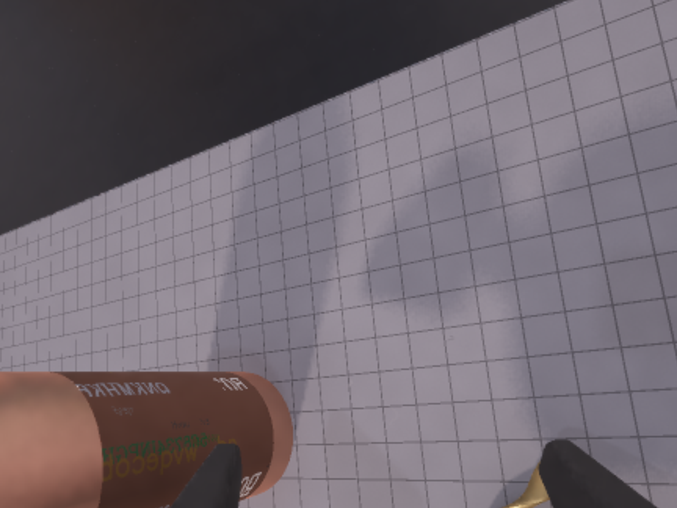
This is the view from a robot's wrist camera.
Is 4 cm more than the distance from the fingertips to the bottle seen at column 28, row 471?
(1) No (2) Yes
(1)
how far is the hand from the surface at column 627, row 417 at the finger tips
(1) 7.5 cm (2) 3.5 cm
(1)
